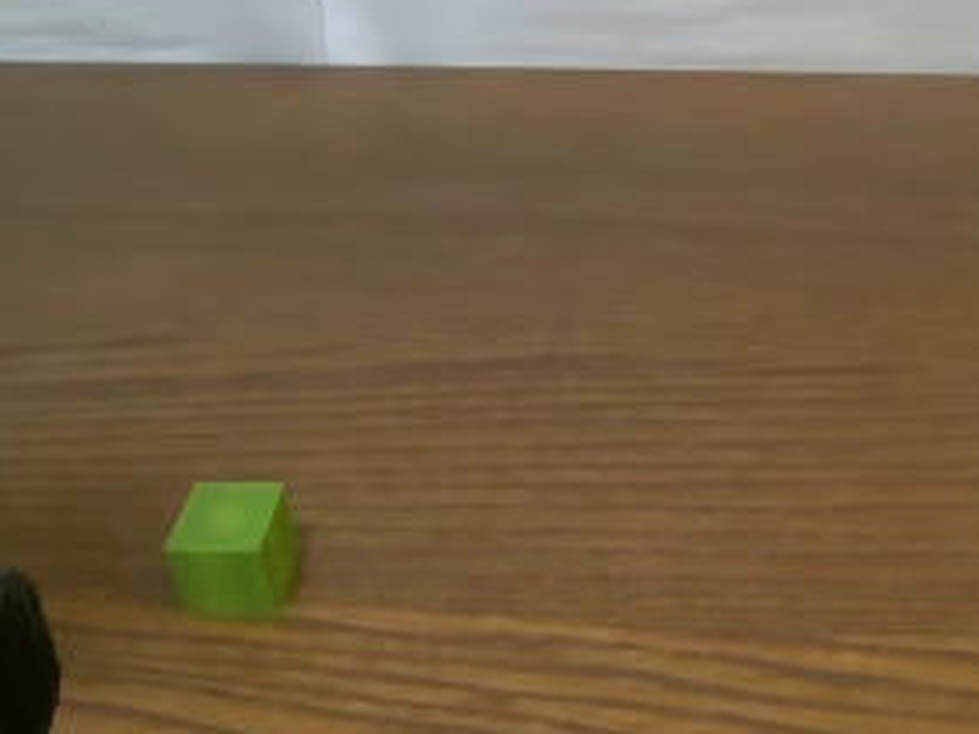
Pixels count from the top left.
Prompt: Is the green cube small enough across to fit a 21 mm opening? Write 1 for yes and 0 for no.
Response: 0

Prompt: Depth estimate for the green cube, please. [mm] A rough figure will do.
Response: approx. 305 mm

